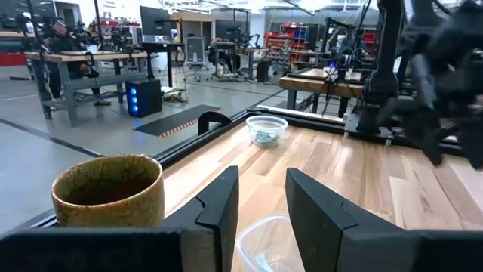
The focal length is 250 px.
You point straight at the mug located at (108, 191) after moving 16.4cm to the left and 9.7cm down.
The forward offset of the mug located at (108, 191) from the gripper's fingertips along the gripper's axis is 14.2cm.
